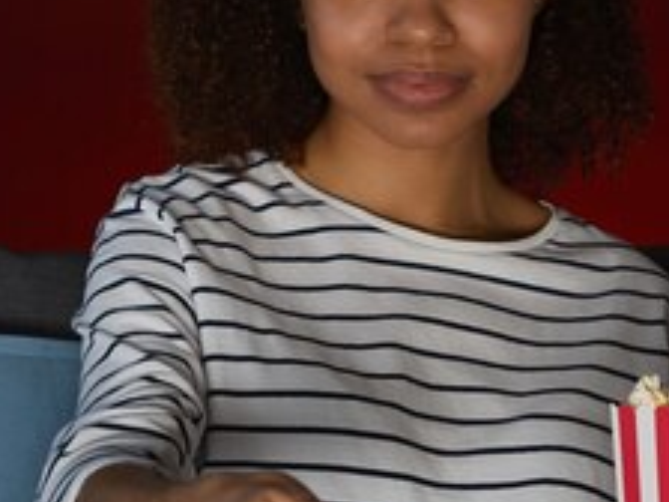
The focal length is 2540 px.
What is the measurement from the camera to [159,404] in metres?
1.75

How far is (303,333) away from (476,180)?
0.94ft

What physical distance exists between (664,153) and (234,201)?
173 cm

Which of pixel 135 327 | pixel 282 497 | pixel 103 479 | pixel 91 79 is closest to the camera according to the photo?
pixel 282 497

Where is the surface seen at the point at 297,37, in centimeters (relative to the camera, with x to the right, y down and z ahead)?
(-3, -19, 228)

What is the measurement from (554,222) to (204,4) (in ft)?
1.20

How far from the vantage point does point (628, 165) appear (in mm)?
3681

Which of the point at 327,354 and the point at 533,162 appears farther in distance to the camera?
the point at 533,162

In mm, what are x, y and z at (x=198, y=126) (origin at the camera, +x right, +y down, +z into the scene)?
(-120, -109, 2243)

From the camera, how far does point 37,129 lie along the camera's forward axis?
3566 mm

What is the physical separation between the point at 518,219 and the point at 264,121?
0.78 feet

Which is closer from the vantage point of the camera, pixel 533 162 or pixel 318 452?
pixel 318 452

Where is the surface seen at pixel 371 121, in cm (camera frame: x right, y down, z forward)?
(3, -11, 210)

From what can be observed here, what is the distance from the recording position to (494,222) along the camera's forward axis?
2204 millimetres

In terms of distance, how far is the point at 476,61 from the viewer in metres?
2.09

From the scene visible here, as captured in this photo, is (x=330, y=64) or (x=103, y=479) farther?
(x=330, y=64)

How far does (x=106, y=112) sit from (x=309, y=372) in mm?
1689

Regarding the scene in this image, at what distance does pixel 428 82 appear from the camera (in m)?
2.08

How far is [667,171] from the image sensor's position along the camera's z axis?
369 cm

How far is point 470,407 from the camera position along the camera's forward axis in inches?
78.7

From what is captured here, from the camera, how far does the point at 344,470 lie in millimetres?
1906

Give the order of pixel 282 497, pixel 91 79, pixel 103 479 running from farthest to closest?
pixel 91 79 → pixel 103 479 → pixel 282 497

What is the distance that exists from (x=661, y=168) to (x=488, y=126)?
1.31m
